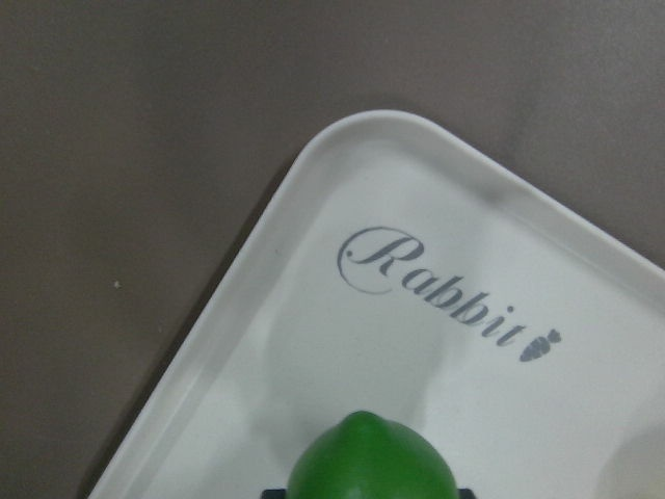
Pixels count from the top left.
**Question:** Depth reading at the spot at pixel 101,344?
1: 18 cm 2: 27 cm
**Answer:** 1

**Question:** Depth reading at the spot at pixel 340,355?
1: 32 cm 2: 10 cm 3: 18 cm 4: 57 cm
**Answer:** 3

**Question:** Depth reading at the spot at pixel 254,427?
1: 30 cm 2: 50 cm 3: 11 cm 4: 18 cm
**Answer:** 4

**Question:** Depth reading at the spot at pixel 84,322?
1: 31 cm 2: 18 cm
**Answer:** 2

**Question:** Depth reading at the spot at pixel 559,224?
1: 8 cm 2: 17 cm
**Answer:** 2

**Question:** Depth reading at the spot at pixel 483,22?
1: 25 cm 2: 17 cm 3: 36 cm 4: 51 cm
**Answer:** 2

**Question:** Checking: how far is the spot at pixel 174,138 from my camera right now?
1: 9 cm 2: 33 cm 3: 5 cm 4: 18 cm
**Answer:** 4

**Question:** Now find how far the spot at pixel 84,322 is from the spot at pixel 340,355.
1: 5 cm 2: 17 cm 3: 10 cm
**Answer:** 3

